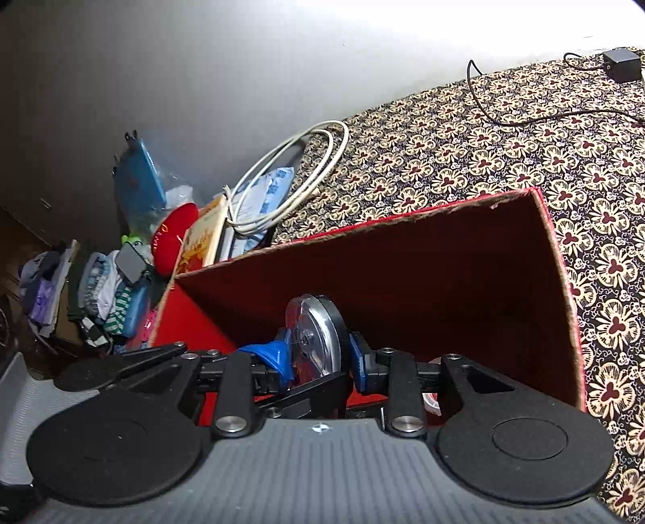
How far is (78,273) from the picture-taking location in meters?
0.547

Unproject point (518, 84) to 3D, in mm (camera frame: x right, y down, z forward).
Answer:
(282, -256, 305)

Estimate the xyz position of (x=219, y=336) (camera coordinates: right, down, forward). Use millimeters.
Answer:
(-103, 74, 286)

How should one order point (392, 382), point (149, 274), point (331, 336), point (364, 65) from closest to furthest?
point (392, 382), point (331, 336), point (364, 65), point (149, 274)

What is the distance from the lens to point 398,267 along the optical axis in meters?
0.173

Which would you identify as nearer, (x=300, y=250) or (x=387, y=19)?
(x=300, y=250)

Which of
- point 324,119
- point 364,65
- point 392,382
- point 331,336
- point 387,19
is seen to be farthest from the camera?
point 324,119

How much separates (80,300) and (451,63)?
87.7cm

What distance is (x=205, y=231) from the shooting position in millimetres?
484

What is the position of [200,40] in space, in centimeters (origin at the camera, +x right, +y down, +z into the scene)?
(-21.8, -40.1, 39.8)

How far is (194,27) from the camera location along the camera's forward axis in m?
0.374

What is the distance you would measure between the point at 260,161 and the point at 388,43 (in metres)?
0.362

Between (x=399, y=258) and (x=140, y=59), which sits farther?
(x=140, y=59)

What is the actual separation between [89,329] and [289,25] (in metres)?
0.767

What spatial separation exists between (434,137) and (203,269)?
31.5 centimetres

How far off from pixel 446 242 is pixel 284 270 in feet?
0.351

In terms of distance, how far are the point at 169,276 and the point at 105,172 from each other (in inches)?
20.85

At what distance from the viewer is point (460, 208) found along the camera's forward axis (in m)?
0.126

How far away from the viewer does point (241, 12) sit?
35.1 cm

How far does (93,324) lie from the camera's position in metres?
0.559

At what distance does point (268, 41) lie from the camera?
0.398 m

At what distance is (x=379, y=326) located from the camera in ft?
0.773

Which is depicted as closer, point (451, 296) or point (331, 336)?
point (331, 336)
